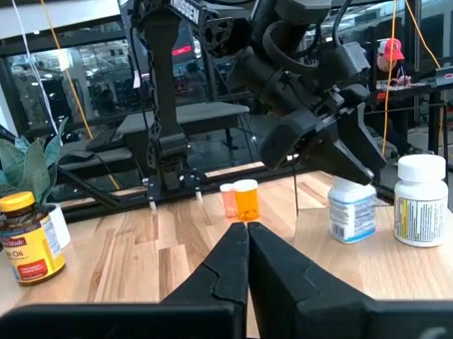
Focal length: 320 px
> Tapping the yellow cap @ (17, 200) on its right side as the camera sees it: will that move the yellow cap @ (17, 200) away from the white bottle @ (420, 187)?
Yes
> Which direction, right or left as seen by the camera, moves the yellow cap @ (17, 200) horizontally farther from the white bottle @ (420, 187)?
Left
